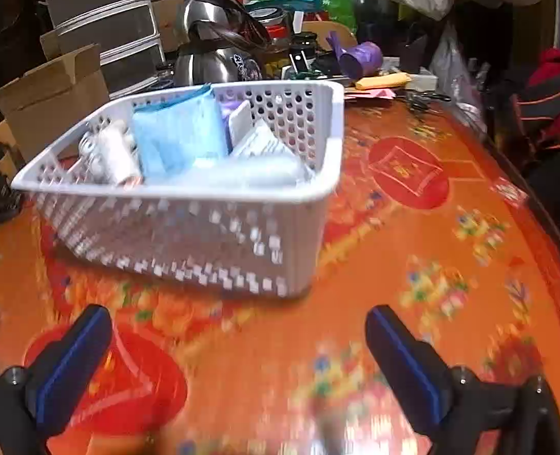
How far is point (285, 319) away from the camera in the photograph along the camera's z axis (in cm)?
25.6

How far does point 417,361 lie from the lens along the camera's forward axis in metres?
0.081

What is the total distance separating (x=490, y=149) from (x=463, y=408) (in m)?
0.513

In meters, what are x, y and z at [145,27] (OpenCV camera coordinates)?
(-0.287, -0.449, 0.552)

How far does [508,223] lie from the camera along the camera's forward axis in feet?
1.013

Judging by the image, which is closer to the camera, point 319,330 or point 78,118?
point 319,330

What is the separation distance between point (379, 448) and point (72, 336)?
0.664 feet

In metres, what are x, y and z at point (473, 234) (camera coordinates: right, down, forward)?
(0.218, 0.010, 0.304)

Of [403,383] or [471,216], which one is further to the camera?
[471,216]

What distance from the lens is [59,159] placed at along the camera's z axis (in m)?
0.285

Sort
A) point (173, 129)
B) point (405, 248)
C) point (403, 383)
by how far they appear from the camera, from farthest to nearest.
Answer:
point (405, 248), point (173, 129), point (403, 383)

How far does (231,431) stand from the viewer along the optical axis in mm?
188

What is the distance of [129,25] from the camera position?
0.515 metres

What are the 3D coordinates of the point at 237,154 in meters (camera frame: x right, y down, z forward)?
(-0.040, -0.069, 0.291)

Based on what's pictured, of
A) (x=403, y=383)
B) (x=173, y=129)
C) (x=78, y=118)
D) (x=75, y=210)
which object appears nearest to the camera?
(x=403, y=383)

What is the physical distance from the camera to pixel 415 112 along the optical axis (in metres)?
0.534

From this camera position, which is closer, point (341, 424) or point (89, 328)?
point (89, 328)

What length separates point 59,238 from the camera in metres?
0.350

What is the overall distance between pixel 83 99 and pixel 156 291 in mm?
418

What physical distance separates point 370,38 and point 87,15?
957mm

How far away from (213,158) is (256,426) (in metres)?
0.220

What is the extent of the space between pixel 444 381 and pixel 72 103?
24.59 inches

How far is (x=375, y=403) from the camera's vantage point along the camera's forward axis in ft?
0.643
